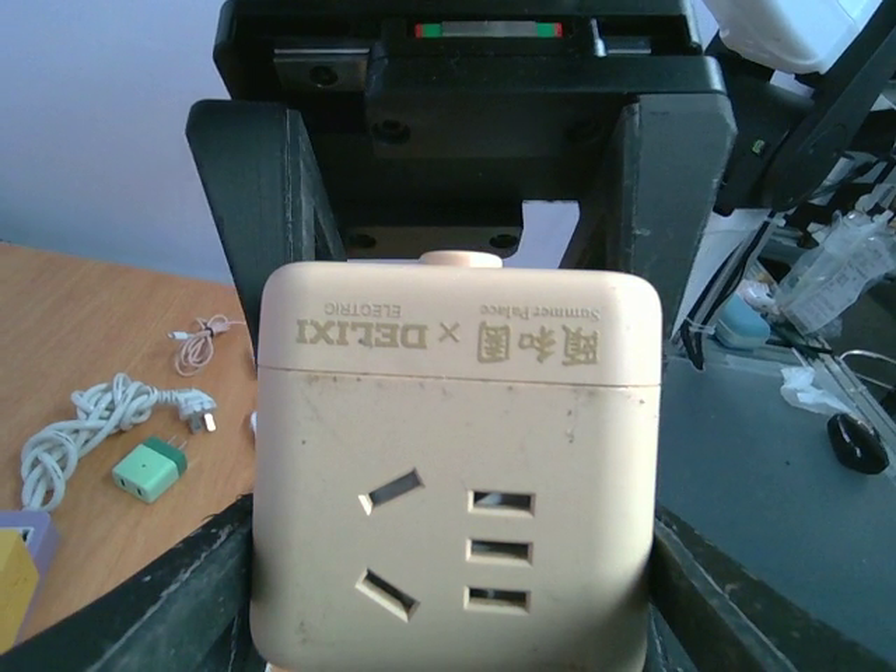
### Sweeping a vertical line from the image's left edge toward its right, would it reach the purple power strip before the adapter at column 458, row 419?
Yes.

### Suppose a calibration error shifted a marker from the adapter to the purple power strip. In which direction is the shift, right or left?
Left.

### If a background remover erased everything farther away than the nearer of the purple power strip and the adapter, would the purple power strip survive?
No.

